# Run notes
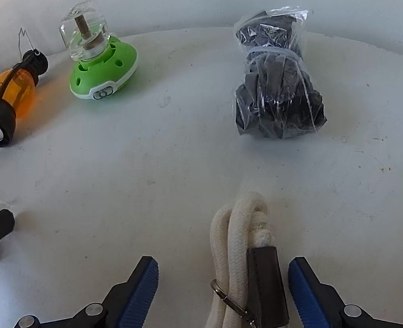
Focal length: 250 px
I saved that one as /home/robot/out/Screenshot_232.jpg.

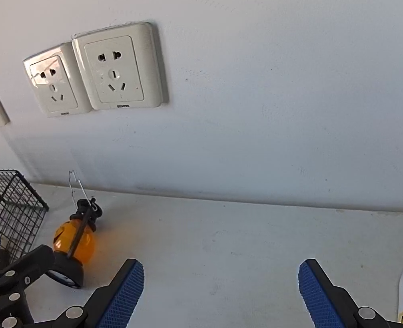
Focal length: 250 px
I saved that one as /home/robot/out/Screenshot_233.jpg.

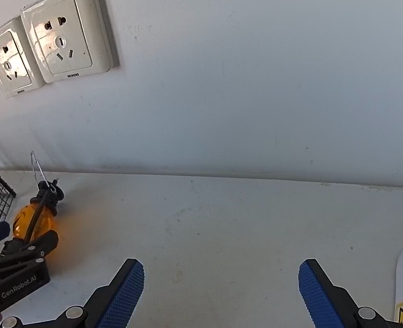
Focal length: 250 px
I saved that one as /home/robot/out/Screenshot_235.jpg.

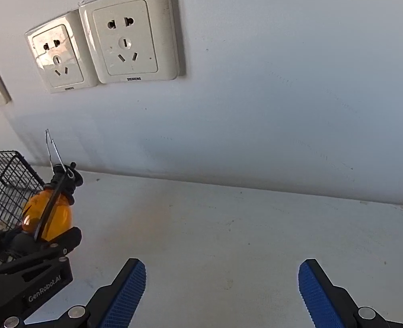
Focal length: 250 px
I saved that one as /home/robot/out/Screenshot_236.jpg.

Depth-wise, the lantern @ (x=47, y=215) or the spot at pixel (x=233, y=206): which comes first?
the lantern @ (x=47, y=215)
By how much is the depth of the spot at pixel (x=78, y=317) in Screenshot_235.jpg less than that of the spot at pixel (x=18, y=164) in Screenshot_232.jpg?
0.117 meters
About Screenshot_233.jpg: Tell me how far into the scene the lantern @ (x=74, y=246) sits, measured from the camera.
about 0.232 meters
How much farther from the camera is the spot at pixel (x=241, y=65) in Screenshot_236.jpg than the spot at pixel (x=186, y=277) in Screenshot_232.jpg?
0.067 meters
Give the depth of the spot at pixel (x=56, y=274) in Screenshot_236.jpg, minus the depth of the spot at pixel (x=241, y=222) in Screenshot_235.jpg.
-0.097 meters
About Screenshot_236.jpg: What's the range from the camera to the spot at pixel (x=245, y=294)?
about 0.201 meters
